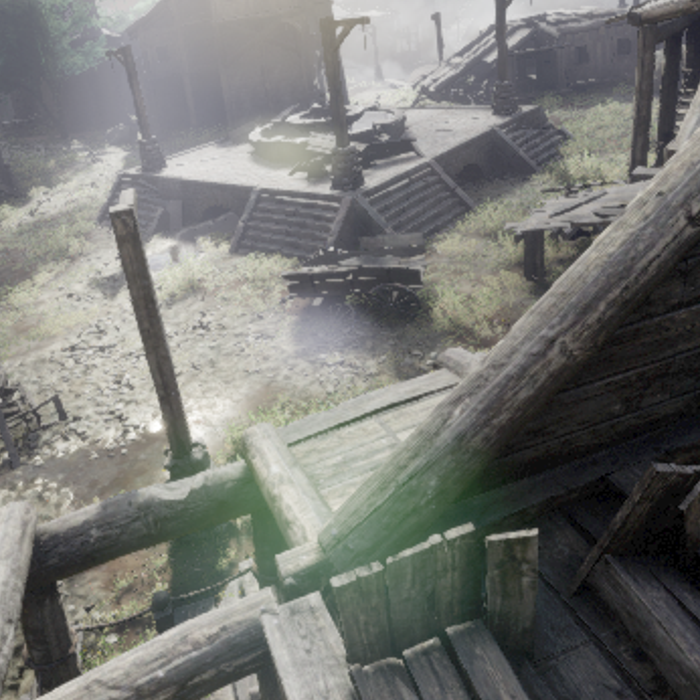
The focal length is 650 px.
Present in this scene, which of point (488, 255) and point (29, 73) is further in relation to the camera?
point (29, 73)

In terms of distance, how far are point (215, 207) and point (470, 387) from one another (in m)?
19.6

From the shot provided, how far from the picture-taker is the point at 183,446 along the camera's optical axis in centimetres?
909

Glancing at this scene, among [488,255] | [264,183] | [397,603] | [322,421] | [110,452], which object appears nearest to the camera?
[397,603]

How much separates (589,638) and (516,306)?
35.5 ft

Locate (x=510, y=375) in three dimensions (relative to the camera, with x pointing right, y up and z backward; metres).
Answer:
(0.97, -0.12, -4.16)

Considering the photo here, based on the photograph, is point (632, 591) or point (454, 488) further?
point (454, 488)

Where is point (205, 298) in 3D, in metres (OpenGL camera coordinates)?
(-3.81, 1.41, -16.68)

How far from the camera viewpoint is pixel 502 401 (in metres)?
4.16

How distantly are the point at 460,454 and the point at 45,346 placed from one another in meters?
13.7

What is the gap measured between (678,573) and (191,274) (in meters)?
15.3

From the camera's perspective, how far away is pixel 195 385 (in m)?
13.1

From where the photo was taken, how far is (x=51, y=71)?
125ft

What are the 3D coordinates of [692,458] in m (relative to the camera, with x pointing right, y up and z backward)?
(2.44, -0.71, -5.11)

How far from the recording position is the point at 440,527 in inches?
182

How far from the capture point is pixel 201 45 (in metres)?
41.9

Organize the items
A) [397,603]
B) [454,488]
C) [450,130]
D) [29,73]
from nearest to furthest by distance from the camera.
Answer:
[397,603]
[454,488]
[450,130]
[29,73]

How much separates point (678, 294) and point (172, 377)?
605 cm

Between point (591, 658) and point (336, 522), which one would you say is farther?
point (336, 522)

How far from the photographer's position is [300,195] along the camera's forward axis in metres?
18.6

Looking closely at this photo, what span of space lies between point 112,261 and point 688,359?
1834cm

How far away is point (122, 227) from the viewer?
24.2 feet

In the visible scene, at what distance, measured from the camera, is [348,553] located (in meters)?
4.27
